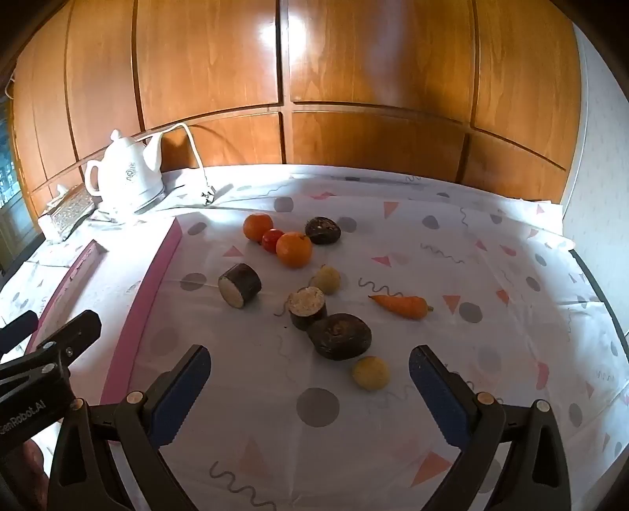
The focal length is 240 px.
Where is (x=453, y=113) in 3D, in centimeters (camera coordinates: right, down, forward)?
(28.9, -32.3, 33.9)

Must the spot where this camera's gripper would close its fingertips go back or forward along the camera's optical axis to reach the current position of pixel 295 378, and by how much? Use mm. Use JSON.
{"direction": "forward", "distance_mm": 43}

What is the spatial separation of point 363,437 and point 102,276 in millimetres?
373

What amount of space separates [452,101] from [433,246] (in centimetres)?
32.4

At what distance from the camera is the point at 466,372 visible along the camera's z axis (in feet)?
0.54

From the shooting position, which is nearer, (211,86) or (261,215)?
(261,215)

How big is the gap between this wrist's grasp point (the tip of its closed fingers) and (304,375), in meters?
0.06

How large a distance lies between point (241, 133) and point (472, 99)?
0.49 m

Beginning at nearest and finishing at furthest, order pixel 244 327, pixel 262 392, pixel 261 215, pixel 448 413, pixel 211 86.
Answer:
pixel 448 413 → pixel 262 392 → pixel 244 327 → pixel 261 215 → pixel 211 86

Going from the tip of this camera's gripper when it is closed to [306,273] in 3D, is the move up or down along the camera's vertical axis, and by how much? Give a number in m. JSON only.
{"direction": "up", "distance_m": 0.038}

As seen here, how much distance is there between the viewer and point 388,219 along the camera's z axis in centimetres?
34.2

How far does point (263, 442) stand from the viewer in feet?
0.43

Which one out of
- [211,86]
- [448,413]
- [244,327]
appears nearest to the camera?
[448,413]

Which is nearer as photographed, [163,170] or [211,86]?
[211,86]

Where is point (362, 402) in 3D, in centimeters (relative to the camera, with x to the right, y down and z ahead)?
(3.9, 9.2, 15.6)

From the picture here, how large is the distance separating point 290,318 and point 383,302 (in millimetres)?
89

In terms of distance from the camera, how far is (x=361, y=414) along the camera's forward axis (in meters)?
0.15

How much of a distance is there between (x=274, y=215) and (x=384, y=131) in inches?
11.17

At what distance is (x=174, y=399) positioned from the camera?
0.227ft

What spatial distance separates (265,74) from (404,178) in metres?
0.35

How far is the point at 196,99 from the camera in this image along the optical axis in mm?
382

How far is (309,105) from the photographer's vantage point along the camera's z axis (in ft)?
1.28

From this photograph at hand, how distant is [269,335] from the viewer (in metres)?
0.20

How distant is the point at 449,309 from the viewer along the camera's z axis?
0.22 metres

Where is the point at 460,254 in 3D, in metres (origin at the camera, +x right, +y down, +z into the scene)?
(0.211, -0.028, 0.288)

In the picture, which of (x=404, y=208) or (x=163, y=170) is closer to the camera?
(x=404, y=208)

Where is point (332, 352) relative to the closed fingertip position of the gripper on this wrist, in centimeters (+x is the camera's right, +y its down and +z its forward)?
(1.6, 2.0, 4.0)
